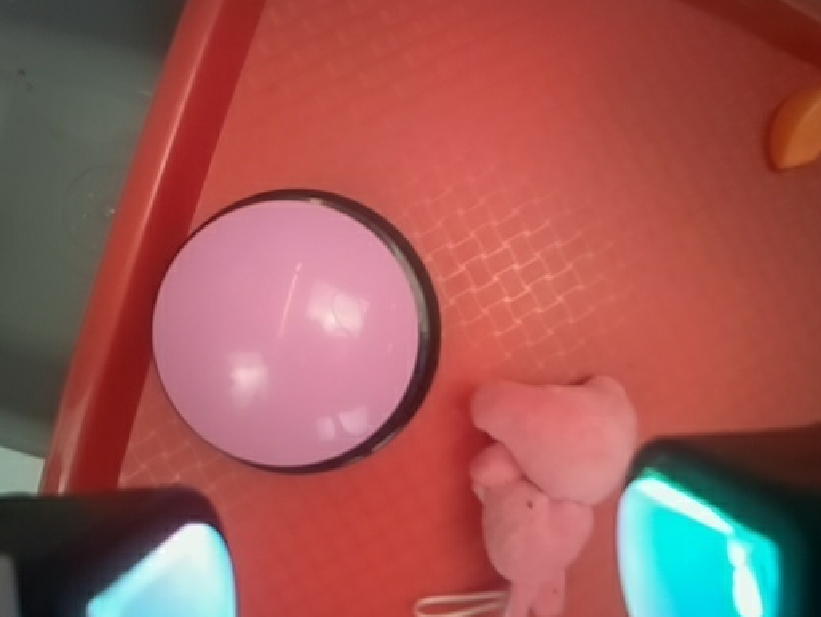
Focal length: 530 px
Query: To set a sponge in the opposite half of the image from the plush, should the robot put it in the right or left half?
Result: Left.
Query: With a gradient filter shading the upper part of the frame, which of the pink button at (296, 334) or the plush receives heavier shading?
Result: The pink button.
Query: After rotating the image 360 degrees, does the plush appear to the left of the pink button at (296, 334)?
Result: No.
